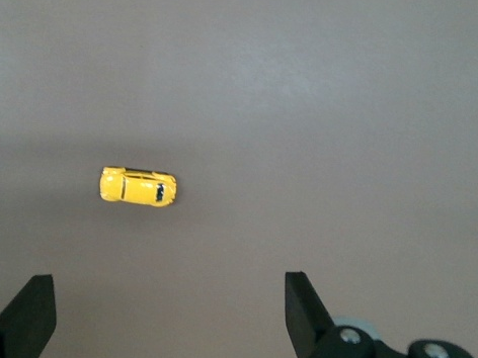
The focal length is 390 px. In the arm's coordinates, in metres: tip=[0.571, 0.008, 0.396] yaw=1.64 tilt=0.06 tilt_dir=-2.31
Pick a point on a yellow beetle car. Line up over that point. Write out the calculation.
Yellow beetle car: at (132, 185)
Going straight down, the gripper lands at: (198, 158)
Offset right in the image ≈ -0.088 m
Offset up in the image ≈ -0.031 m
Image right, in the arm's axes = (cos(yaw), sin(yaw)) = (cos(1.64), sin(1.64)) = (-0.069, 0.998)
Image up, in the arm's axes = (-sin(yaw), cos(yaw)) = (-0.998, -0.069)
Move = offset right · image right + offset up · image up = -0.088 · (-0.069, 0.998) + (-0.031) · (-0.998, -0.069) = (0.037, -0.086) m
Target = tip + move = (0.571, 0.008) + (0.037, -0.086) = (0.608, -0.078) m
Length of the move = √(0.037² + (-0.086)²) = 0.094 m
Lined up before moving (within 0.02 m)? 0.094 ≥ 0.02, so no
